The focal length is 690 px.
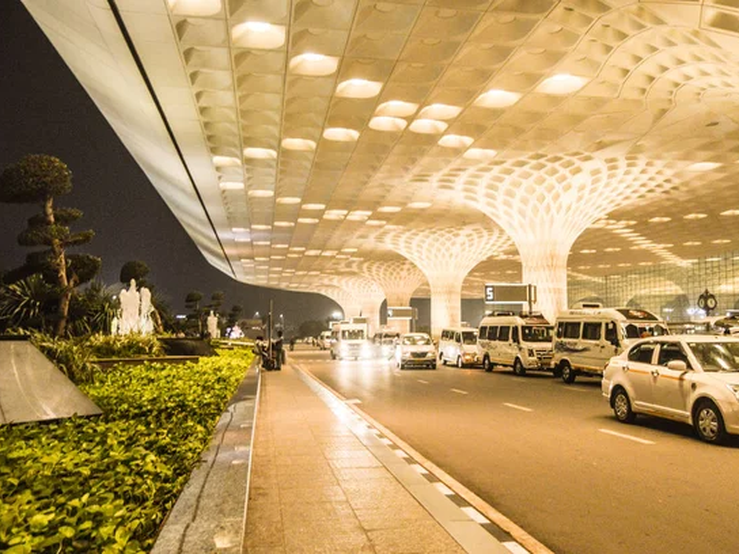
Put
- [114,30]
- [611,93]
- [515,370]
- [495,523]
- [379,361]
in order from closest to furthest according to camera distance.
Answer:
[495,523], [114,30], [611,93], [515,370], [379,361]

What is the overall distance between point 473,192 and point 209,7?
19.4 m

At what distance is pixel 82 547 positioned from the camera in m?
2.67

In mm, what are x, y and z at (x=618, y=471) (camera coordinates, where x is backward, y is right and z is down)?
(-8513, 3084, 2412)

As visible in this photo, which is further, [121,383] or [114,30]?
[114,30]

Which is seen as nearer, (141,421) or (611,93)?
(141,421)

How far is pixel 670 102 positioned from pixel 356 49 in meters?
9.01

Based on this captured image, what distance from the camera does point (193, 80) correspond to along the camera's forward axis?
16528 millimetres

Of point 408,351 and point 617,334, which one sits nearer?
point 617,334

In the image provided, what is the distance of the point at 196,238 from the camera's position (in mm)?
57924

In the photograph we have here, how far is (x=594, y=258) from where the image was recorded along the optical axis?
6338 cm

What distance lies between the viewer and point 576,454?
9.76 m

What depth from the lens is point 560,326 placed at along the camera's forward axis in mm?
24097

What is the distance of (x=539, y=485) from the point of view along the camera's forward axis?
311 inches

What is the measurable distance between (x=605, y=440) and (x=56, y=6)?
12.9m

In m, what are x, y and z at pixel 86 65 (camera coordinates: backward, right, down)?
(-17.88, -7.28, -5.43)

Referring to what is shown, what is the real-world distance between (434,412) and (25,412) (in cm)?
1043

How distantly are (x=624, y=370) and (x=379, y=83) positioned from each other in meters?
8.83

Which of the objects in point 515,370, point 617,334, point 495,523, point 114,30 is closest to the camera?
point 495,523

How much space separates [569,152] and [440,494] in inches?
757

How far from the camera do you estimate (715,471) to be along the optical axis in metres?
8.45

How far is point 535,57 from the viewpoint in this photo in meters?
15.2

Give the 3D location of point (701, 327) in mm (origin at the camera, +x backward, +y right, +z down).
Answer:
(-31713, 15334, 2352)
